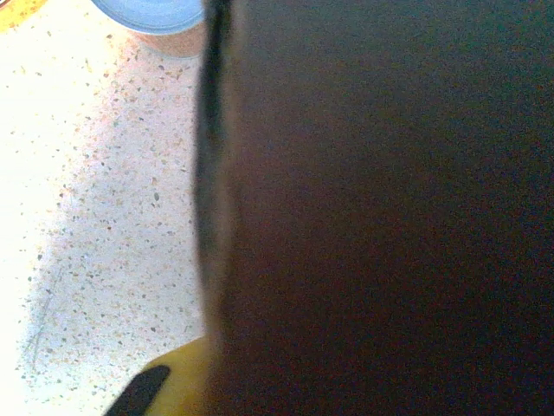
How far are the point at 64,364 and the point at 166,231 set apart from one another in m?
0.136

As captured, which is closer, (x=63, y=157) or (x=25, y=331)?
(x=63, y=157)

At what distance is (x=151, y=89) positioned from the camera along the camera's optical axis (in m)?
0.222

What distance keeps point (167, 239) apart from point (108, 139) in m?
0.079

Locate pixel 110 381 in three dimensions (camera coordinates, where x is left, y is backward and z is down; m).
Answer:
(0.134, -0.268, 0.140)

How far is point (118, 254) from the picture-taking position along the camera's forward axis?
24.5 centimetres

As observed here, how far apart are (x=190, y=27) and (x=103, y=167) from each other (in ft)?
0.389

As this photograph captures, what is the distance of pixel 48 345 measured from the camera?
256mm

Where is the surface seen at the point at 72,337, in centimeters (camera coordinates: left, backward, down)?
(15.7, -25.6, 10.0)

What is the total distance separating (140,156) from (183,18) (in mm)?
102

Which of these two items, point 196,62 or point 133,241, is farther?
point 133,241

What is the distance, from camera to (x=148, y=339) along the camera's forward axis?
26.2 centimetres

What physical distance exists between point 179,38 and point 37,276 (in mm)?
198

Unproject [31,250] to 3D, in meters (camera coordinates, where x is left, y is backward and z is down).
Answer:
(0.175, -0.238, 0.031)

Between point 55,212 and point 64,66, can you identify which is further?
point 55,212

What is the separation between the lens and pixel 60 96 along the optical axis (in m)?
0.217

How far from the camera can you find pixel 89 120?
0.729ft

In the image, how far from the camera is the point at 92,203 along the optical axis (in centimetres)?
23.5

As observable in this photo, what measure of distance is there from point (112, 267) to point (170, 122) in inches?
4.49

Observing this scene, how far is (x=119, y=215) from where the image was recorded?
238 millimetres

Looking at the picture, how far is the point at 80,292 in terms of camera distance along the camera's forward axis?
24.8 centimetres
